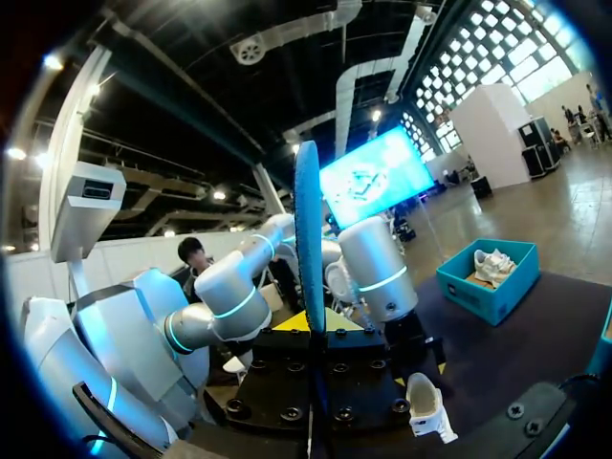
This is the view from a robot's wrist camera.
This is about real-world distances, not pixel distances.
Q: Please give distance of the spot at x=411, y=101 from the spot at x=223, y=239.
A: 795.1 cm
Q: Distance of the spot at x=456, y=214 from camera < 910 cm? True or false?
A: True
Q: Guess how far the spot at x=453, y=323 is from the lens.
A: 56.1 cm
